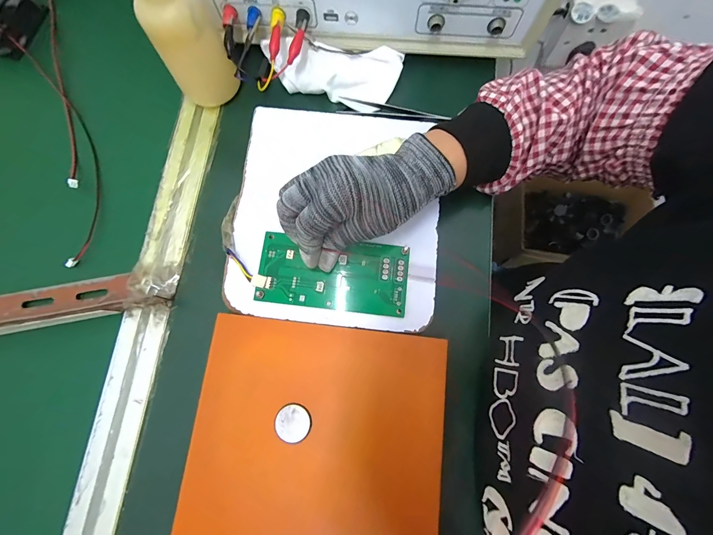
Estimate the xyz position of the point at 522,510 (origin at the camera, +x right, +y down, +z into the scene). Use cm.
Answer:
(10.3, 15.1, 19.4)

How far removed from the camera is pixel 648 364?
6.43 inches

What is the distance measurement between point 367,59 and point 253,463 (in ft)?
1.310

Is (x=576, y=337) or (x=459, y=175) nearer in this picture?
(x=576, y=337)

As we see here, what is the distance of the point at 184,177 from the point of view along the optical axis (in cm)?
32.7

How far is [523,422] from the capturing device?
0.209 meters

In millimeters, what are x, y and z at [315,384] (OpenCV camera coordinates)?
(-34, 98, 261)

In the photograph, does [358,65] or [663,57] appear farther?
[358,65]

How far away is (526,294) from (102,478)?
1.273 ft

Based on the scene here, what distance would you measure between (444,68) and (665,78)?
190 millimetres

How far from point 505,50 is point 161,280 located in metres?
0.419

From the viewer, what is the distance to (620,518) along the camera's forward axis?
0.155 m

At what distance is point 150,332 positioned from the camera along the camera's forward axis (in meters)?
0.292

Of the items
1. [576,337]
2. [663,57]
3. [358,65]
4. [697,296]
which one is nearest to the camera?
[697,296]

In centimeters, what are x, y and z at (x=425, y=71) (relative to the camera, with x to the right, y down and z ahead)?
(7.5, -21.4, 34.1)

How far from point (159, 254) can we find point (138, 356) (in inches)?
3.81

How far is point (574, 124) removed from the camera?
27.1 centimetres

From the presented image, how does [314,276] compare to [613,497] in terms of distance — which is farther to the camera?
[314,276]

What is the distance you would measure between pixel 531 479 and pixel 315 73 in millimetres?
391

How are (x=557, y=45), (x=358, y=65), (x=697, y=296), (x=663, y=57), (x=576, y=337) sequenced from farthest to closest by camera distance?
1. (x=557, y=45)
2. (x=358, y=65)
3. (x=663, y=57)
4. (x=576, y=337)
5. (x=697, y=296)

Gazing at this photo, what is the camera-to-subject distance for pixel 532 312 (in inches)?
9.09

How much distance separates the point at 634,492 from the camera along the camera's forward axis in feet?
0.519

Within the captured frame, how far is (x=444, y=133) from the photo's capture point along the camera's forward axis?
0.860ft
